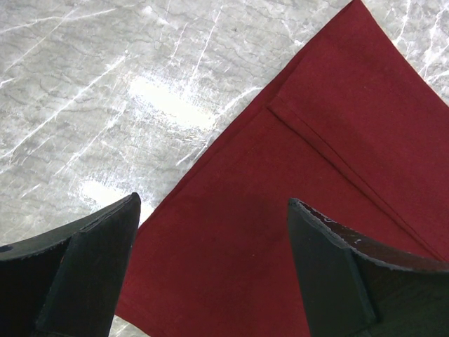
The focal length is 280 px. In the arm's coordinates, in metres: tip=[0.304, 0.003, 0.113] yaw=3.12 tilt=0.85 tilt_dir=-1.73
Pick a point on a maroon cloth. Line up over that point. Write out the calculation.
Maroon cloth: pixel (345, 136)
Going straight down, the gripper lands at: (200, 185)
Offset right in the image ≈ 0.137 m
Offset up in the image ≈ 0.047 m
Image right, in the arm's axes = (cos(yaw), sin(yaw)) = (cos(3.12), sin(3.12)) = (-1.000, 0.022)
Image up, in the arm's axes = (-sin(yaw), cos(yaw)) = (-0.022, -1.000)
Move = offset right × image right + offset up × image up = 0.137 × (-1.000, 0.022) + 0.047 × (-0.022, -1.000) = (-0.138, -0.044) m
Target = tip + move = (0.304, 0.003) + (-0.138, -0.044) = (0.166, -0.041) m
Length of the move = √((-0.138)² + (-0.044)²) = 0.145 m
Lined up before moving (within 0.02 m)? 0.145 ≥ 0.02, so no
